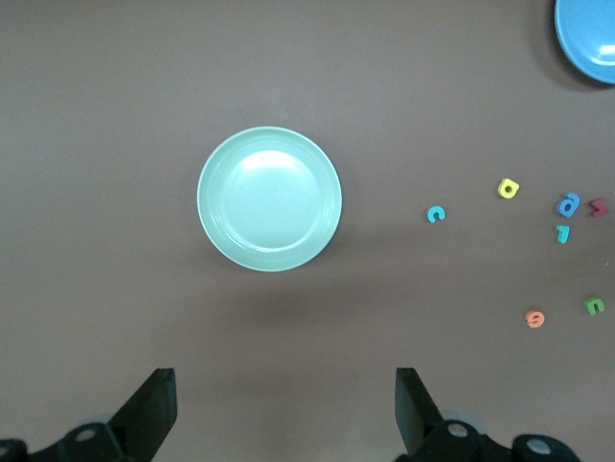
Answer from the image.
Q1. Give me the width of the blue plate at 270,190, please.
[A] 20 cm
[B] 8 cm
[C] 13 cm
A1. A

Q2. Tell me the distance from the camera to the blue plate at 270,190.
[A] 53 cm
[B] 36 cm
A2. A

